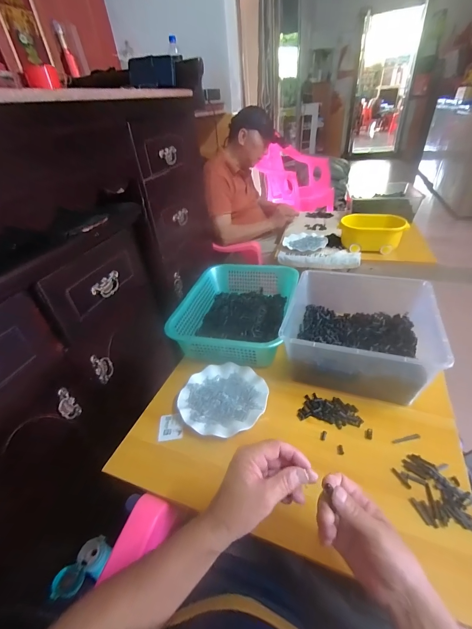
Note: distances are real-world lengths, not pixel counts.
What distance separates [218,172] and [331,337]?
0.939 m

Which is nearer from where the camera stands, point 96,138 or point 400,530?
point 400,530

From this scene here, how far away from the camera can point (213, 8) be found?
1.378m

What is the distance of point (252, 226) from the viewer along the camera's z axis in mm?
1388

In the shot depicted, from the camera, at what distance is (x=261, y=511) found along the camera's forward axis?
0.312m

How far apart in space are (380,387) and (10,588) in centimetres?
80.6

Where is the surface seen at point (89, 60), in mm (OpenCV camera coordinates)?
(-679, -1174, 1324)

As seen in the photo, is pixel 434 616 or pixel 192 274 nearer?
pixel 434 616

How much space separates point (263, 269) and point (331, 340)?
33.9 cm

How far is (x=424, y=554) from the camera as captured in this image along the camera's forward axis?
0.403 m

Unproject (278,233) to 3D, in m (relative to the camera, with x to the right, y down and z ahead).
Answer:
(0.223, -0.420, 1.492)

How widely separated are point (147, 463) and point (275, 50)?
2823 mm

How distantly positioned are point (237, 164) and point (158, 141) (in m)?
0.698

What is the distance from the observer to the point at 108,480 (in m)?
0.717

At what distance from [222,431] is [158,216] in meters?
0.588

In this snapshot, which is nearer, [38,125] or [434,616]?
[434,616]

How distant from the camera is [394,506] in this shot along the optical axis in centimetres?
44.5

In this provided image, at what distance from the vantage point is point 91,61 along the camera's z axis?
1344 millimetres

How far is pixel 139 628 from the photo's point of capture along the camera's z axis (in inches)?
11.65

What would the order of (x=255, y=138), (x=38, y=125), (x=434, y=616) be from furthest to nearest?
(x=255, y=138), (x=38, y=125), (x=434, y=616)

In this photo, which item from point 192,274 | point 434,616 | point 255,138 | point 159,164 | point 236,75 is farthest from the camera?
point 236,75

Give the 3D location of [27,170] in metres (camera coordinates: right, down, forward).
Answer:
(-0.365, -0.252, 0.501)

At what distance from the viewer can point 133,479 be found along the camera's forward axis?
0.499 metres
